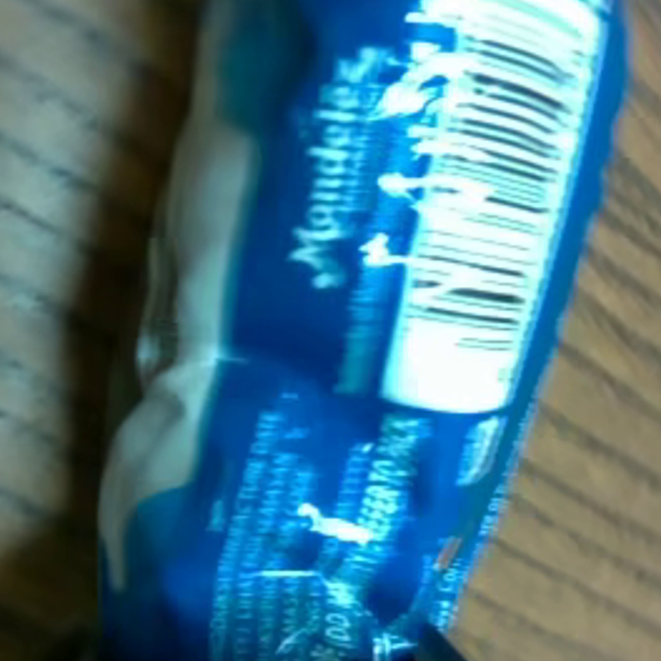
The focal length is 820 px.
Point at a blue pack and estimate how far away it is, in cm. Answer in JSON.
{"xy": [399, 138], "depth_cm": 6.9}
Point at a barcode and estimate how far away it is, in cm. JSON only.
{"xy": [499, 133], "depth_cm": 7.1}
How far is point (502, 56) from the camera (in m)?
0.070
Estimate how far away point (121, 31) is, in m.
0.094
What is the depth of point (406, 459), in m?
0.073
